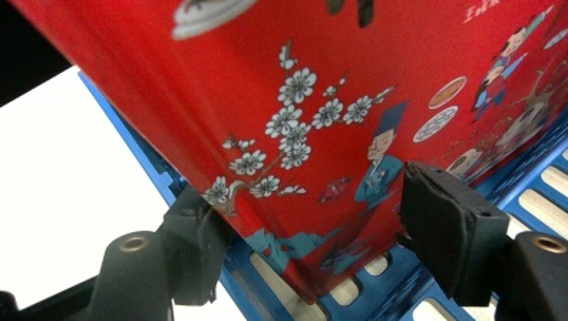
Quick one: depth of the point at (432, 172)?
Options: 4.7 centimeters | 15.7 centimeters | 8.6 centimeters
8.6 centimeters
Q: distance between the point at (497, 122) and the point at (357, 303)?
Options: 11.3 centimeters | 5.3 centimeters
11.3 centimeters
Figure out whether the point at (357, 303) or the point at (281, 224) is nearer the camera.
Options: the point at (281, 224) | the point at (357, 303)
the point at (281, 224)
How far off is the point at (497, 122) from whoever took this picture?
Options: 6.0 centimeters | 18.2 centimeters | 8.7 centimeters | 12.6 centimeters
12.6 centimeters
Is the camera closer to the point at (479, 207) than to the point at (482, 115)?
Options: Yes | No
Yes
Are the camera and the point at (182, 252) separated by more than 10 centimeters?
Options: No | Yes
No
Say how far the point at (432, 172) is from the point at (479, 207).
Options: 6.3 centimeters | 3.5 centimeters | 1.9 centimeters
1.9 centimeters
